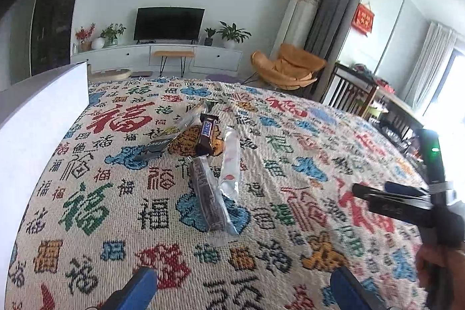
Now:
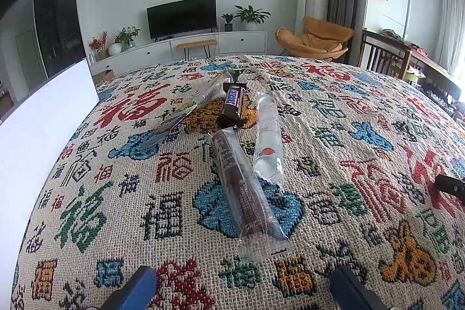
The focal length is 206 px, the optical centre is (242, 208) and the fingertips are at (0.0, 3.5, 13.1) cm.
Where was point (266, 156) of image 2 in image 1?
[228, 180]
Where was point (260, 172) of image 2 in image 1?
[223, 191]
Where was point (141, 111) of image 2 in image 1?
[130, 125]
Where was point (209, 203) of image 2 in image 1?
[187, 208]
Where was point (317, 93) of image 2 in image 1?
[274, 129]
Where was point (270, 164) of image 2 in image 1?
[230, 186]
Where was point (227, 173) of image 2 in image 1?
[201, 189]
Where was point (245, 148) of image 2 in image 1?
[213, 171]
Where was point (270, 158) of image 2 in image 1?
[230, 182]
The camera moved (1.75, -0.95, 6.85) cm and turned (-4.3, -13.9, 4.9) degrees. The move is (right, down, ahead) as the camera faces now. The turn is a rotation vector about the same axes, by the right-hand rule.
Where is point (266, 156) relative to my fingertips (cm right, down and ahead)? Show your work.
Same point in image 1: (228, 180)
Lens distortion: small
With the camera's turn undone = (228, 180) rotated by (4.3, 13.9, -4.9) degrees = (275, 163)
Shift in x = 275 - 266 = 9 px, too small to triangulate
Depth by eye ≈ 14.3 cm
Right of the camera ≈ 1.7 cm
Down from the camera ≈ -3.8 cm
From the fingertips = (right, down, depth) - fingertips = (1.7, -3.8, 14.3) - (0.0, 3.5, 13.1) = (1.7, -7.3, 1.2) cm
If I closed now, would that point be between the fingertips? no
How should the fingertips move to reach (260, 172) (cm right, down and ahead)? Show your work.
Same point in image 1: (223, 191)
Lens distortion: small
With the camera's turn undone = (223, 191) rotated by (4.3, 13.9, -4.9) degrees = (271, 175)
Shift in x = 271 - 260 = 11 px
Pixels from centre = 271 - 242 = 29 px
Depth = (focal length * move right - pixels from centre * move ahead) / shift = (206 * 1.75 - 29 * 6.85) / 11 = (360.5 - 198.65) / 11 = 161.85 / 11 = 14.7 cm
Right of the camera = (x - centre x) * depth / focal length = (260 - 242) * 14.7 / 206 = 1.3 cm
Down from the camera = (y - centre y) * depth / focal length = (172 - 208) * 14.7 / 206 = -2.6 cm
From the fingertips = (right, down, depth) - fingertips = (1.3, -2.6, 14.7) - (0.0, 3.5, 13.1) = (1.3, -6.1, 1.6) cm
If I closed now, would that point be between the fingertips? no
